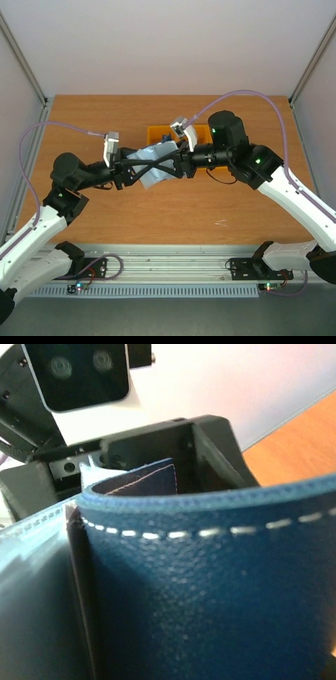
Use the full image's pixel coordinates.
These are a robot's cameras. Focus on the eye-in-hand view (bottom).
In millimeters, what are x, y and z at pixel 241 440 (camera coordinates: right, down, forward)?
(203, -195, 749)

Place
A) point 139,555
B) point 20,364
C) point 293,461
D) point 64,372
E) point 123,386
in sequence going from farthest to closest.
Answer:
1. point 293,461
2. point 20,364
3. point 123,386
4. point 64,372
5. point 139,555

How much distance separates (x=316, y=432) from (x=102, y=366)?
58.7cm

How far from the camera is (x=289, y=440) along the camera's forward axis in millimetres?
616

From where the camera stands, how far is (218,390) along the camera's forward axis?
0.647 metres

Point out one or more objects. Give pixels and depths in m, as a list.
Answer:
- navy cover (236, 589): 0.049 m

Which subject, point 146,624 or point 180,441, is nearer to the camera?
point 146,624

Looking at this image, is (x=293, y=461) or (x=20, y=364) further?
(x=293, y=461)

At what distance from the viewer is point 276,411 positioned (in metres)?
0.717

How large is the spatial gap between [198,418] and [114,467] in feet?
0.177

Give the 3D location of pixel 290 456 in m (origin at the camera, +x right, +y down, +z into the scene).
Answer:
(0.265, -0.120, 0.587)

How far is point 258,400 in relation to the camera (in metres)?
0.685

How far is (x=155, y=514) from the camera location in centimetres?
4.8

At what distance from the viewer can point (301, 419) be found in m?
0.635

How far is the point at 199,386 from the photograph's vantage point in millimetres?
630

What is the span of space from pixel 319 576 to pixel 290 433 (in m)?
0.659

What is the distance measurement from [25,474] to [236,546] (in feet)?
0.370

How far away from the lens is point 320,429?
1.921ft
